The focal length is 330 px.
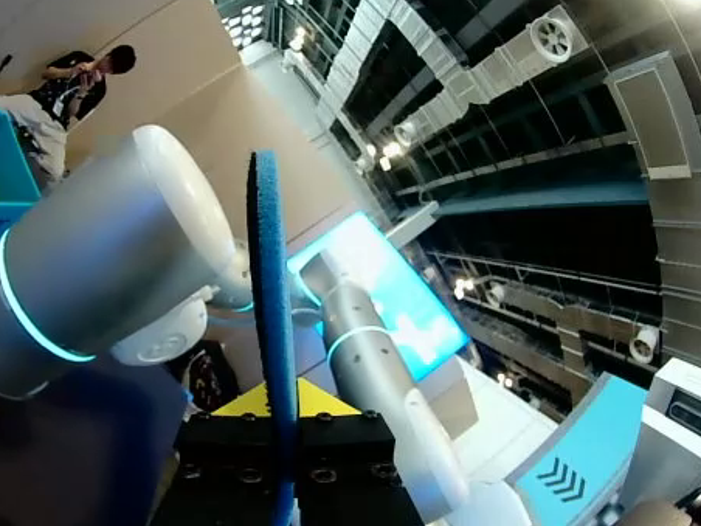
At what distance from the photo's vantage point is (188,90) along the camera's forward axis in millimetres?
2174

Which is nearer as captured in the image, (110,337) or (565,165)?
(110,337)

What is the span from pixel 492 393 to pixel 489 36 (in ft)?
14.743

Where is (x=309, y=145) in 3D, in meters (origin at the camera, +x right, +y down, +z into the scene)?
(-0.289, -0.885, 2.344)

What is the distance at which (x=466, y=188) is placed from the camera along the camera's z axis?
6.821 metres

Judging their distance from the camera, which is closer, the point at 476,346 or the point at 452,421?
the point at 452,421

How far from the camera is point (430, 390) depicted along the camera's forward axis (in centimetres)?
235.0

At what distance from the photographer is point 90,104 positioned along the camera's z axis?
4.785 ft

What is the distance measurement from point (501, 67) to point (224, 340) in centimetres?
433.3

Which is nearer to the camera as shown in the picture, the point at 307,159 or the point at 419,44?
the point at 307,159

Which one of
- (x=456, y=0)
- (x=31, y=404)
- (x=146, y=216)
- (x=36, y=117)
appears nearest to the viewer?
(x=146, y=216)

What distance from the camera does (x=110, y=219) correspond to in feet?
0.359

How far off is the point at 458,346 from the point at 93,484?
1.677 metres

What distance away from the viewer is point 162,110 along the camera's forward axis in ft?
7.035

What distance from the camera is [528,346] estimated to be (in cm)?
709.7

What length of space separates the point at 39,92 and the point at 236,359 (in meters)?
2.255

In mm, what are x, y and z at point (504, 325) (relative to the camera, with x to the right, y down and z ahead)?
(4225, 1651, 8088)

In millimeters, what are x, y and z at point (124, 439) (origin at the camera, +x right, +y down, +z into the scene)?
(-463, 394, 506)

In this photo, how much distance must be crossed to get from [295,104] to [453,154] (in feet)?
14.826

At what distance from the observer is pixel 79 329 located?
11.5 cm

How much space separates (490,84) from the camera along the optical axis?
12.224 feet

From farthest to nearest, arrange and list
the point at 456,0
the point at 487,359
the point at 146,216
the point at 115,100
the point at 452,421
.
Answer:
the point at 487,359, the point at 456,0, the point at 452,421, the point at 115,100, the point at 146,216

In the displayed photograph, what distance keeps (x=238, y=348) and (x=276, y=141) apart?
1531 mm
